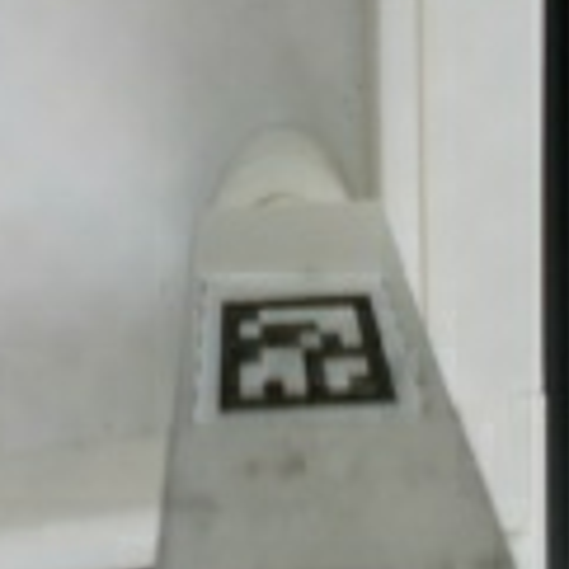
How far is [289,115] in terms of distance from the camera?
155mm

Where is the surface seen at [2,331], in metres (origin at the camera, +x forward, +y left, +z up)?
(0.161, 0.061, -0.006)

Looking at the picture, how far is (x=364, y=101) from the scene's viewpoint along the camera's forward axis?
0.506 ft

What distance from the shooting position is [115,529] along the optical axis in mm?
137

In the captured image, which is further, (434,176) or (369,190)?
(369,190)

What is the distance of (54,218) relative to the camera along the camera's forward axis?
0.158 m

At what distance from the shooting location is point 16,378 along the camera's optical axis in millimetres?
162

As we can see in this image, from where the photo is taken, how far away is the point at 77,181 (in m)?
0.157

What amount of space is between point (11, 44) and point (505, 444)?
108mm

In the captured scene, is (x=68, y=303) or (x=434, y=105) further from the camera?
(x=68, y=303)

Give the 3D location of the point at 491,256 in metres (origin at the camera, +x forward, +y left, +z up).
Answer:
(0.132, -0.037, 0.003)

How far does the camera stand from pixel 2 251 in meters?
0.159

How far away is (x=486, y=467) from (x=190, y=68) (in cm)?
7.4

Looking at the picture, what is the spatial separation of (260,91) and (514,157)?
0.052 metres

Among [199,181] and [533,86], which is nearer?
[533,86]

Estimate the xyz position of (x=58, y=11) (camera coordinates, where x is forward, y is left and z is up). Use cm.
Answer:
(15.3, 4.6, 3.2)

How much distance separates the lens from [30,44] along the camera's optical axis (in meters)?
0.153

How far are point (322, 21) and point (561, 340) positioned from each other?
0.065 metres

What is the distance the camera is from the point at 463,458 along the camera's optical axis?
0.067 metres

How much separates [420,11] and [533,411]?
0.046 m

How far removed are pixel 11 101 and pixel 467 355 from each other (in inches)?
3.80
